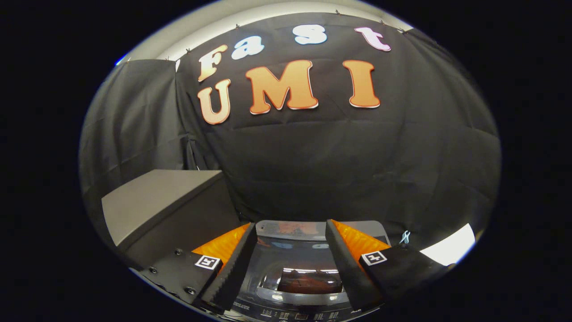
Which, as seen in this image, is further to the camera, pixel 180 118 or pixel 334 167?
pixel 180 118

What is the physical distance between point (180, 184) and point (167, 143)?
0.99 m

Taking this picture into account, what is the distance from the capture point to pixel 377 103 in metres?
0.57

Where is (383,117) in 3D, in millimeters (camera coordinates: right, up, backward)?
(471, 285, -591)

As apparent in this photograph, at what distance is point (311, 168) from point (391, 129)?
514mm

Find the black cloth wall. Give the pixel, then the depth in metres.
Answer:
[335,157], 0.751 metres

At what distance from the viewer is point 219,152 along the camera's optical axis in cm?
102.6

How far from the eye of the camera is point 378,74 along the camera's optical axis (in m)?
0.50

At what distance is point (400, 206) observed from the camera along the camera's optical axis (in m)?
0.74

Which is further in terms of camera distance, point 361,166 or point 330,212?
point 330,212

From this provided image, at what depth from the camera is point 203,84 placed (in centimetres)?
79.6

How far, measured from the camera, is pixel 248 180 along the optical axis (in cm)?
102.5

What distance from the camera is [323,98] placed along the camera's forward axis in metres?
0.64

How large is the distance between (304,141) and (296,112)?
17.6 centimetres

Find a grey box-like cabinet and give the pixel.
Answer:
[161,201]

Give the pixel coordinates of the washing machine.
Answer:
(293, 259)

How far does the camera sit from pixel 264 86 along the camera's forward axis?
2.265ft

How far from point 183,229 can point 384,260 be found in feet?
0.93

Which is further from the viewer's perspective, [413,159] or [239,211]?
[239,211]

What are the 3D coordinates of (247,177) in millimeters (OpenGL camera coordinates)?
(-304, -87, -1018)
